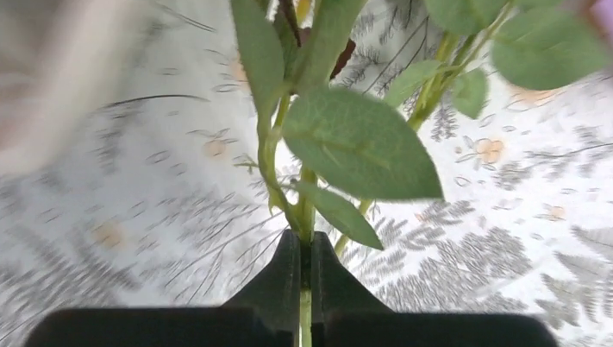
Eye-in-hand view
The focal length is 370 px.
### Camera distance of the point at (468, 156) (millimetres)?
About 209 millimetres.

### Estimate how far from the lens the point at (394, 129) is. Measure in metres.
Around 0.089 metres.

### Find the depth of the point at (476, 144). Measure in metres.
The depth is 0.207 metres.

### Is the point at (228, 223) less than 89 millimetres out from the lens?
no

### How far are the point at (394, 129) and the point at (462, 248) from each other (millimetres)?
The distance is about 169 millimetres.

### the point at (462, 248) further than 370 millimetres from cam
no

